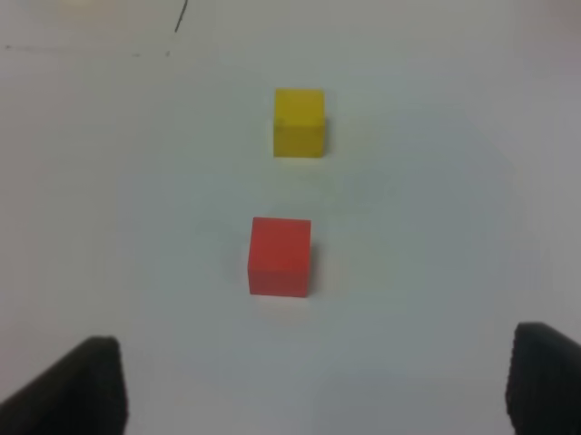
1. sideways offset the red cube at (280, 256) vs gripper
Left by 0.3 cm.
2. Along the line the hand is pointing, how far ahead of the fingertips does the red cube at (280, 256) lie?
Around 22.5 cm.
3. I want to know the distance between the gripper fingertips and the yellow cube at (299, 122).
Around 32.7 cm.
